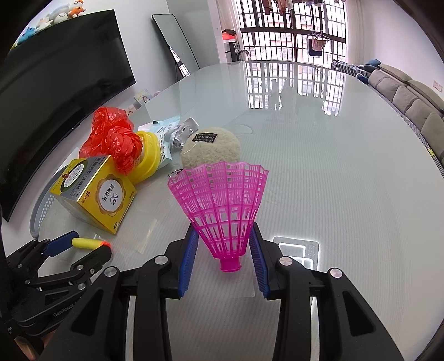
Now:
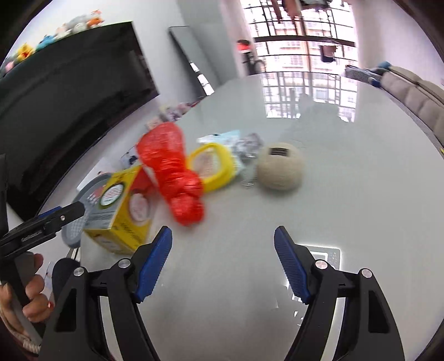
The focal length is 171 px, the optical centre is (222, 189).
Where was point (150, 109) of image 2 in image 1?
[126, 98]
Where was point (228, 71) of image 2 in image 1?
[211, 61]
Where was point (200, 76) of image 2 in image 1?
[181, 66]
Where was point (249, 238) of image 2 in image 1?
[162, 235]
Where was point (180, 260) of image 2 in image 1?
hidden
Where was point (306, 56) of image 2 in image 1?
[293, 49]
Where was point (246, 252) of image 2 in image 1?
[155, 251]
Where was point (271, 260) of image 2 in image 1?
hidden
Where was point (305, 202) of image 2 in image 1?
hidden
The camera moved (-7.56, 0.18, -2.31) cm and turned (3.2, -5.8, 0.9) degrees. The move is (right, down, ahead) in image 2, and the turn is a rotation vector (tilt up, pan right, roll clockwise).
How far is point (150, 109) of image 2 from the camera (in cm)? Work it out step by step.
Match in image 1: (126, 98)
Lens distortion: too large to triangulate
Estimated depth ≈ 130.4 cm
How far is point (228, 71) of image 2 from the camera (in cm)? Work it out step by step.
Match in image 1: (211, 61)
Lens distortion: too large to triangulate
Estimated depth ≈ 186.6 cm
